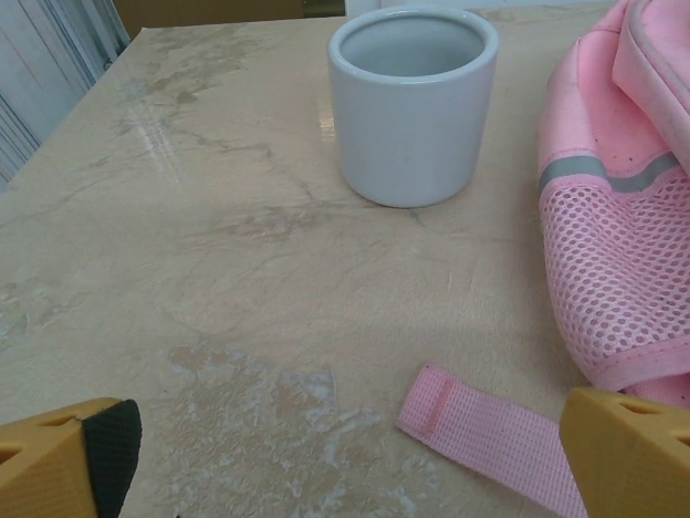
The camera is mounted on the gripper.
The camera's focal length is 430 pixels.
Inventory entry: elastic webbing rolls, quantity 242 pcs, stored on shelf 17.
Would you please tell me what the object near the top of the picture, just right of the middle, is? A plain white cup-like pot
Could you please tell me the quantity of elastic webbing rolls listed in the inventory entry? 242 pcs
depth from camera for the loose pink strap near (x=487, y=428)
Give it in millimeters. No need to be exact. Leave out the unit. 154
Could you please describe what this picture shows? A white cup-like pot, a pink mesh fabric item with a grey stripe and a pink strap lie on a beige marbled surface, with yellowish gripper fingers at the lower corners.
